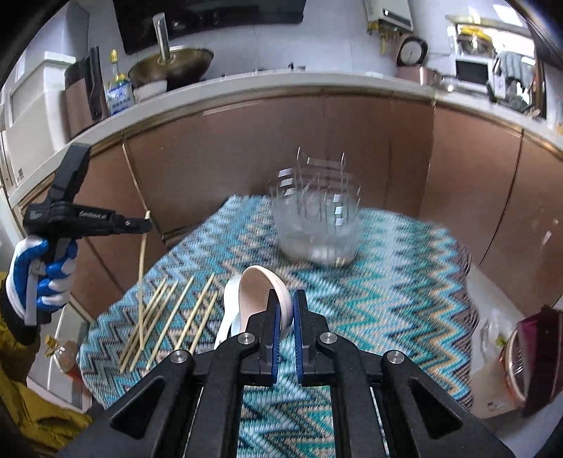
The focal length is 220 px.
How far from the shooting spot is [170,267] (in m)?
0.402

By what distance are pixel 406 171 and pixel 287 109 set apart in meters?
0.608

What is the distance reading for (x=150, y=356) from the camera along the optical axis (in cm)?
24.2

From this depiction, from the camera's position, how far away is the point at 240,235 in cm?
45.9

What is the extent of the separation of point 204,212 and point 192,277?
0.932ft

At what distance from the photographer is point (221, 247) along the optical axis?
0.435 m

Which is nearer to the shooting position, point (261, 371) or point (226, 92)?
point (261, 371)

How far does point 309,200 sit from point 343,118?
1.530 ft

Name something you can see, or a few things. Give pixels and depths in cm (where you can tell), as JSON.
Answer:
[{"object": "pale countertop", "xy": [282, 83], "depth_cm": 46.5}, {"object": "clear glass jar", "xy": [316, 229]}, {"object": "wok", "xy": [172, 67]}, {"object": "clock", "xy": [411, 51]}, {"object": "bottle", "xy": [118, 88]}, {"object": "white spoon", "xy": [232, 296], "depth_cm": 31.5}]

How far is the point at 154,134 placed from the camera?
423 mm

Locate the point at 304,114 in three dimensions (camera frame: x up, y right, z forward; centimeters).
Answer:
(35.7, 4.9, 54.6)

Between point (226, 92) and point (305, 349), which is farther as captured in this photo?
point (226, 92)

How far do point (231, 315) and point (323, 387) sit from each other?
0.521ft

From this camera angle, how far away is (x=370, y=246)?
38.1 cm

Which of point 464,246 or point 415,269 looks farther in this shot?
point 464,246

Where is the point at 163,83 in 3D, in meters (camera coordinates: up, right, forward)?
(0.465, -0.369, 0.440)

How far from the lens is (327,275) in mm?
342

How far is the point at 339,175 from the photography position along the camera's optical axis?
2.319ft
